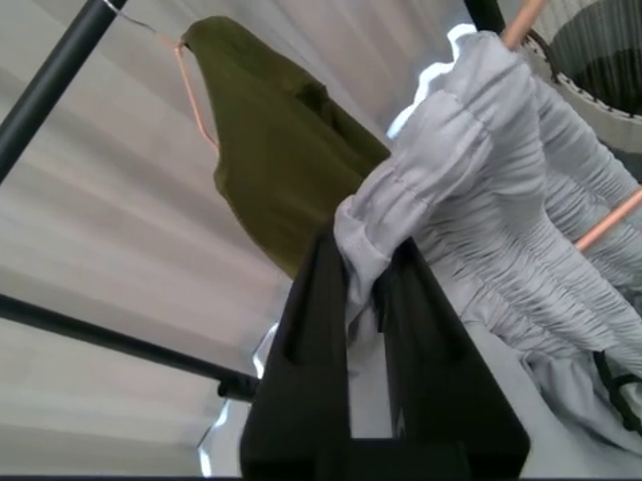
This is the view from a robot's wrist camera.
Work out how far the point at (50, 302) is from the camera's viewpoint. (Unit: cm) Use a full sentence.

The range from the camera to the point at (50, 302) is 109.4 cm.

Tell me the distance between the camera and the point at (384, 108). (Unit: cm) Use a full sentence.

The camera depth at the point at (384, 108) is 162.0 cm.

Could you check if the point at (70, 378) is closer to the camera than 200 cm? Answer yes or no.

yes

Between the point at (175, 115) and the point at (123, 460), which is nearer the lens? Use a full sentence.

Between the point at (123, 460) and the point at (175, 115), the one that comes first in depth is the point at (175, 115).

Quick sanity check: the point at (96, 195) more than 300 cm out from the camera? Answer yes or no.

no

The point at (174, 324) — depth? (Unit: cm) Use a full sentence.

The depth of the point at (174, 324) is 138.7 cm.

